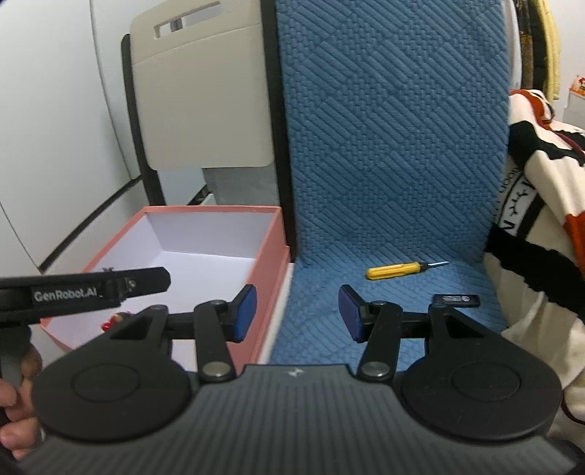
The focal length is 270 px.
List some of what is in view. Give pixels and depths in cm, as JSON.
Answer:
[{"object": "box", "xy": [272, 238], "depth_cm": 41.1}, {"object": "seat", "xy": [396, 152], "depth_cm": 38.3}]

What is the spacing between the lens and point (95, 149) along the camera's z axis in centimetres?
50.8

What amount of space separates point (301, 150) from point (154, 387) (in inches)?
15.30

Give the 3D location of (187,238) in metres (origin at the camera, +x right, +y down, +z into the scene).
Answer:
(-0.230, 0.027, 0.537)

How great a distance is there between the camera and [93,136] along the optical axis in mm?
492

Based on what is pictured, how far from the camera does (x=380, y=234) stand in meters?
0.46

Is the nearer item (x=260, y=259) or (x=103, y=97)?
(x=260, y=259)

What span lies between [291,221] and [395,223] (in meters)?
0.18

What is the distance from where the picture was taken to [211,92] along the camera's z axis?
0.40 meters

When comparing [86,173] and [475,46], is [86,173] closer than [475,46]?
No

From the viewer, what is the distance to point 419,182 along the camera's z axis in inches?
15.68

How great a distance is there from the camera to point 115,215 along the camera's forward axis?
0.60 metres

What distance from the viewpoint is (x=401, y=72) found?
32.2cm

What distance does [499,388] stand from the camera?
40mm

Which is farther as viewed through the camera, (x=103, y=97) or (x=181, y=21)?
(x=103, y=97)

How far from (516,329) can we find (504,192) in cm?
25.5

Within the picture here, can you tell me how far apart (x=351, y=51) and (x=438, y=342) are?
38.1 centimetres

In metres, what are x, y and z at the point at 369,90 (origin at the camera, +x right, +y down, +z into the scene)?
(0.104, -0.193, 0.346)
